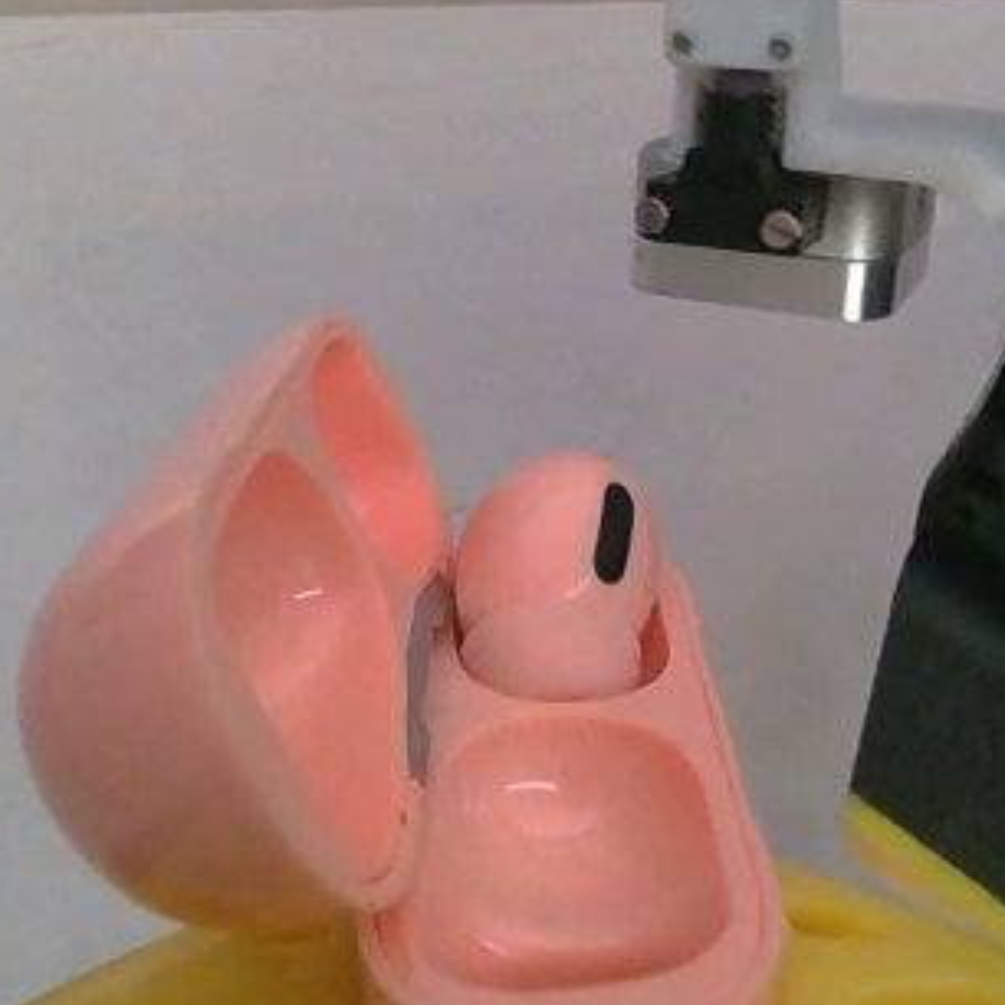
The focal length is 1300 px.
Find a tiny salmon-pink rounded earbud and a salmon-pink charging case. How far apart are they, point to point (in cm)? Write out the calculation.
Tiny salmon-pink rounded earbud: at (556, 563), depth ≈ 8.8 cm
Salmon-pink charging case: at (563, 901), depth ≈ 7.0 cm
Offset across the image ≈ 1.7 cm
Depth offset = 8.8 − 7.0 = 1.8 cm
Straight-line distance = √(offset across the image² + depth offset²) = √(1.7² + 1.8²) = 2.5 cm
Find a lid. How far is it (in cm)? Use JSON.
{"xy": [211, 684], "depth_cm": 5.6}
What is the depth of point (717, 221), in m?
0.18
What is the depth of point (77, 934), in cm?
24.1
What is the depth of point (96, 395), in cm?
34.8
